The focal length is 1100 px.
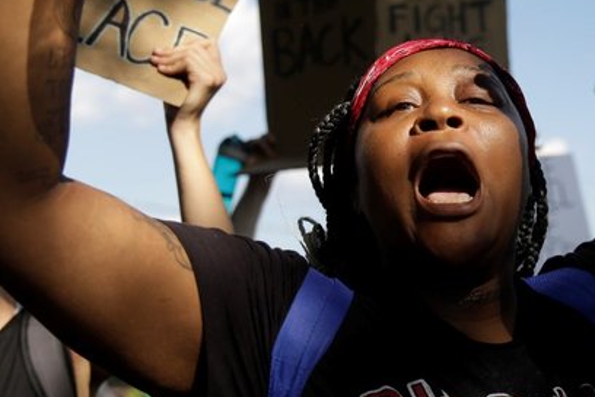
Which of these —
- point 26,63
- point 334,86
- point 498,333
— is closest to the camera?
point 26,63

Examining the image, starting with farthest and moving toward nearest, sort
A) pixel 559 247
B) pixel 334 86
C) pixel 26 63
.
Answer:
pixel 559 247 → pixel 334 86 → pixel 26 63

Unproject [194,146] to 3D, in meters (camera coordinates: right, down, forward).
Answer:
(-0.24, -0.12, 2.63)

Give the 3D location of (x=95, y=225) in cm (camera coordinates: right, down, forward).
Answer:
(-25, 3, 141)

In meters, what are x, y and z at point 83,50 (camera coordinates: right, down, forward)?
(-0.50, -0.35, 2.72)

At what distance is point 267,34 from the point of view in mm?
3723

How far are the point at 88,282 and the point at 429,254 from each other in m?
0.55

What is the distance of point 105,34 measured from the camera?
277cm

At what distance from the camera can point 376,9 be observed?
3.55 metres

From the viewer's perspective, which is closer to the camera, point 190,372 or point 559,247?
point 190,372

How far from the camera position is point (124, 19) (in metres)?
2.83

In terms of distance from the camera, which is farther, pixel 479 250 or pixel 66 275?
pixel 479 250

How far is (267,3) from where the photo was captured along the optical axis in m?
3.75

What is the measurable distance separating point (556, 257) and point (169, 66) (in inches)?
45.4

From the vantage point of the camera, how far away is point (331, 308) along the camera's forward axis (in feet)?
5.19

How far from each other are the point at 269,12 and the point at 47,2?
2.39m

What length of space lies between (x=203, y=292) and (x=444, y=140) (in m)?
0.46

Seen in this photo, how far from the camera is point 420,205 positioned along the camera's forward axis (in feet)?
5.55

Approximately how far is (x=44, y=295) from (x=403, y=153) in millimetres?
606

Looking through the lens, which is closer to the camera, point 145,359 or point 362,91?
point 145,359

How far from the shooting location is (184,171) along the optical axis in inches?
99.6

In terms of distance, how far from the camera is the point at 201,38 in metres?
2.87

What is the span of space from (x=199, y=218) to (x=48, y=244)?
43.1 inches
